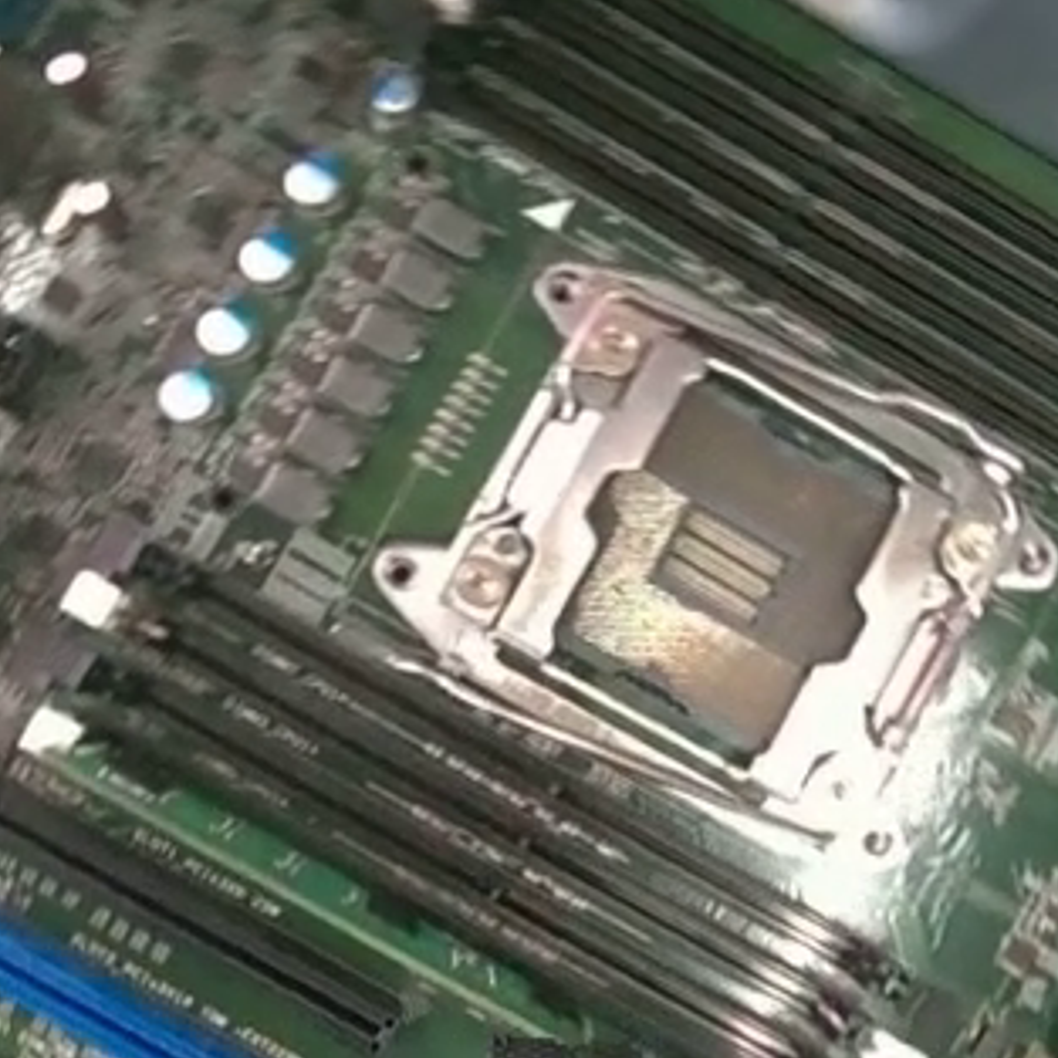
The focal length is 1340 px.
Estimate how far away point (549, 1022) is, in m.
0.224
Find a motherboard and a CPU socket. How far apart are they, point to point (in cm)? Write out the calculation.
Motherboard: pixel (512, 508), depth ~ 22.4 cm
CPU socket: pixel (721, 569), depth ~ 22.8 cm
Difference across the image ~ 3.7 cm
Depth difference = 22.8 - 22.4 = 0.4 cm
Distance = sqrt(difference across the image**2 + depth difference**2) = sqrt(3.7**2 + 0.4**2) = 3.7 cm
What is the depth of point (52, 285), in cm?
22.5
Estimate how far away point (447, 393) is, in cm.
22.8
